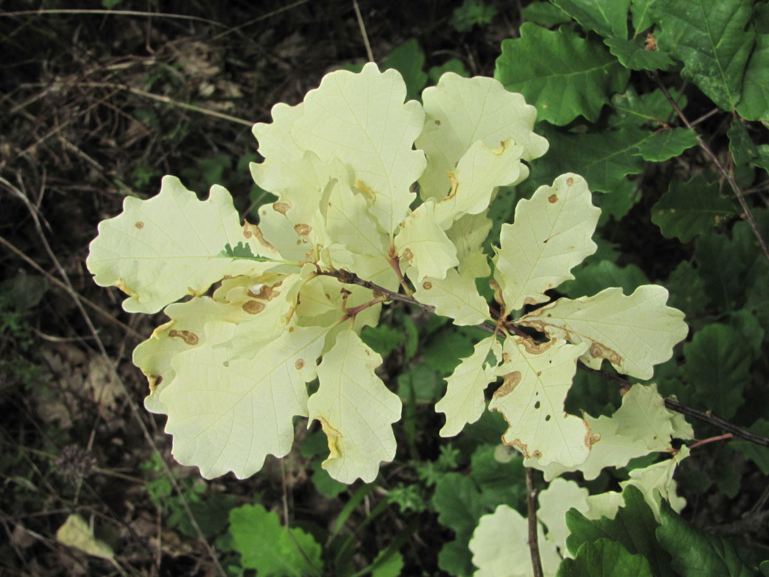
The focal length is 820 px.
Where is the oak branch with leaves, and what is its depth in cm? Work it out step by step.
Pixel: (368, 266)
Opposite edges: (92, 271), (663, 294)
Size in the image = √((663 - 92)² + (294 - 271)²) = 571 px
Physical size ≈ 27.3 cm
Depth = focal length × physical size / size in the image = 820 × 27.3 / 571 = 39.2 cm
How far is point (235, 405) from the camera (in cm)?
38.9
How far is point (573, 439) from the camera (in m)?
0.364
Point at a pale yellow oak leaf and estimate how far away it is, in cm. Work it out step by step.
Pixel: (169, 247)
Opposite edges: (88, 267), (243, 228)
Size in the image = √((243 - 88)² + (267 - 228)²) = 160 px
Physical size ≈ 7.6 cm
Depth = focal length × physical size / size in the image = 820 × 7.6 / 160 = 39.0 cm
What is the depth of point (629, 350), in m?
0.392
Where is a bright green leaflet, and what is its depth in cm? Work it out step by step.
Pixel: (559, 73)
Opposite edges: (501, 55), (621, 90)
Size in the image = √((621 - 501)² + (90 - 55)²) = 125 px
Physical size ≈ 6.9 cm
Depth = focal length × physical size / size in the image = 820 × 6.9 / 125 = 45.3 cm
